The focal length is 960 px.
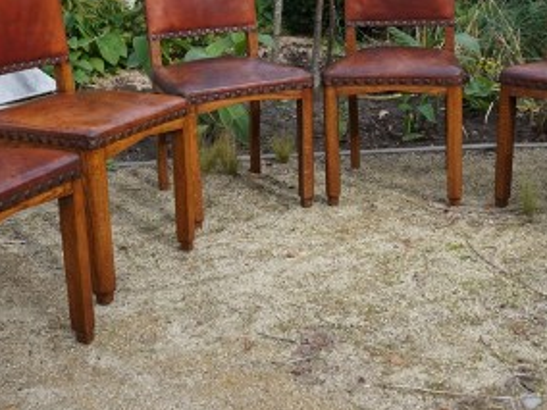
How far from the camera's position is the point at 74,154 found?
2435 mm

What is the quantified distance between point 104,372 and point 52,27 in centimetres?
114

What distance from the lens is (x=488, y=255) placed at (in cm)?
302

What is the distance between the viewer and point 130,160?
4.11m

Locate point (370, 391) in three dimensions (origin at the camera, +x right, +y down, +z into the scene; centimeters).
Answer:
(23, 44, 228)

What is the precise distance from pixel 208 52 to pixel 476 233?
1687 mm

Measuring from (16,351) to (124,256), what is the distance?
0.64 metres

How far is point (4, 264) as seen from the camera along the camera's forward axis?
308 centimetres

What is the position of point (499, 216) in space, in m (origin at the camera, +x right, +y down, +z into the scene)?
(0.80, 0.04, 3.34)

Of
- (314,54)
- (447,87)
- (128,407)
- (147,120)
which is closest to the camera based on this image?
(128,407)

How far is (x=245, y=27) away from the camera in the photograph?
354 cm

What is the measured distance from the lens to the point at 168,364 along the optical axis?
2441mm

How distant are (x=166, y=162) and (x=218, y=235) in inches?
22.0

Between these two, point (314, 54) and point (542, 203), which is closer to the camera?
point (542, 203)

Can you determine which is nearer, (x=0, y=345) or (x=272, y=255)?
(x=0, y=345)

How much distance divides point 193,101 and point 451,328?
3.70ft

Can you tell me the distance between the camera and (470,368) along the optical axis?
7.77ft

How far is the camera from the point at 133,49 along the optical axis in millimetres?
4800

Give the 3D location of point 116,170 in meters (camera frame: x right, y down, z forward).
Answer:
(-0.64, -0.14, 3.98)

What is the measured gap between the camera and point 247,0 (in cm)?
354

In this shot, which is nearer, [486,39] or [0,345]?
[0,345]

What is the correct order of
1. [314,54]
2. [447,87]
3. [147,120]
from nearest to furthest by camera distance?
[147,120] < [447,87] < [314,54]

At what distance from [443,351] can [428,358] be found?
6 centimetres
